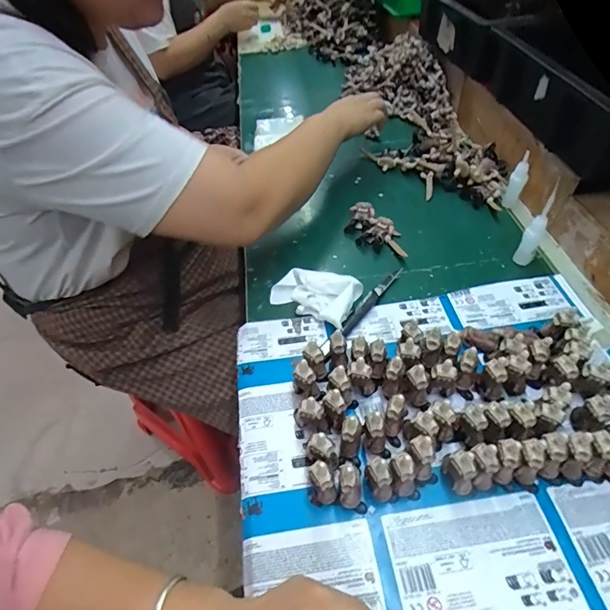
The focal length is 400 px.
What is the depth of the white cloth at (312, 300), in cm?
49.7
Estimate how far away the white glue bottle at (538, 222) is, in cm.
49.4
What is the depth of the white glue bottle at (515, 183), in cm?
58.7
